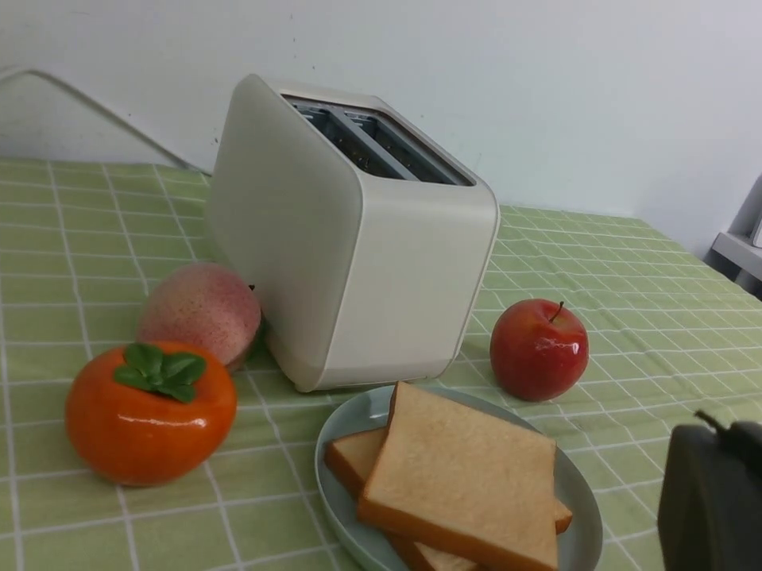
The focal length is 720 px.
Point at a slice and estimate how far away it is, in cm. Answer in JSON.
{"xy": [459, 484], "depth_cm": 41.7}
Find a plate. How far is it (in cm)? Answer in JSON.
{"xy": [360, 414], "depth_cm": 48.1}
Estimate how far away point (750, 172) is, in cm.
123.1
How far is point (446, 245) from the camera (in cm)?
46.7
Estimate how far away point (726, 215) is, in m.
1.270
